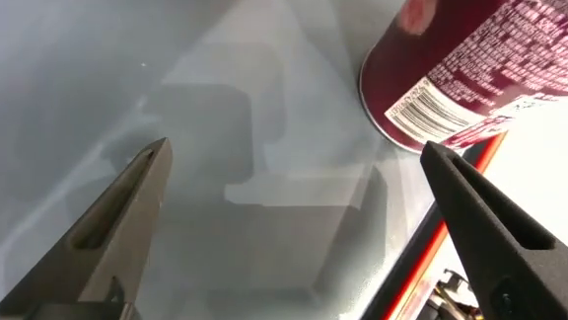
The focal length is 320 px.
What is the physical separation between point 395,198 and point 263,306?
0.074 metres

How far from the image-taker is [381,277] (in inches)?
5.40

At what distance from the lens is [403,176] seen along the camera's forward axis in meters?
0.149

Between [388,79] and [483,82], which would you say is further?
[388,79]

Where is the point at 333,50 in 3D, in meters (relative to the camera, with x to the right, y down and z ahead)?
(0.025, -0.054, 0.165)

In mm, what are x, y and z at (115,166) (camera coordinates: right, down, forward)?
(-75, 3, 143)

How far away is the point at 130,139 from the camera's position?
0.147m

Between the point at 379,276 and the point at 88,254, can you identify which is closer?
the point at 88,254

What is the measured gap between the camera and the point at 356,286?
135 millimetres

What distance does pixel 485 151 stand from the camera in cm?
15.7

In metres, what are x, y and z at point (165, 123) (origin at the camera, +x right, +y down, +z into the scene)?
(-0.055, -0.016, 0.150)

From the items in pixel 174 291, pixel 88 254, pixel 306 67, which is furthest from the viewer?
pixel 306 67

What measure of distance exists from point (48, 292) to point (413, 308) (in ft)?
0.422

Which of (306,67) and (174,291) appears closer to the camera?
(174,291)

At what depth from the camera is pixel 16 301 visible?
63 millimetres

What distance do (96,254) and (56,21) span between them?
0.145 m

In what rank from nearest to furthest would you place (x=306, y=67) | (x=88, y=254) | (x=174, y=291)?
(x=88, y=254) < (x=174, y=291) < (x=306, y=67)

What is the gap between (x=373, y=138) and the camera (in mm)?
153

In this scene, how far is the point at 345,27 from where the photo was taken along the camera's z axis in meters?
0.170

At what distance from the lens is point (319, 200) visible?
144 millimetres

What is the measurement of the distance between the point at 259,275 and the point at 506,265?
0.281 feet

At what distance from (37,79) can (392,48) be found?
162 mm

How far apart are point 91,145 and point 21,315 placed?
0.099 metres
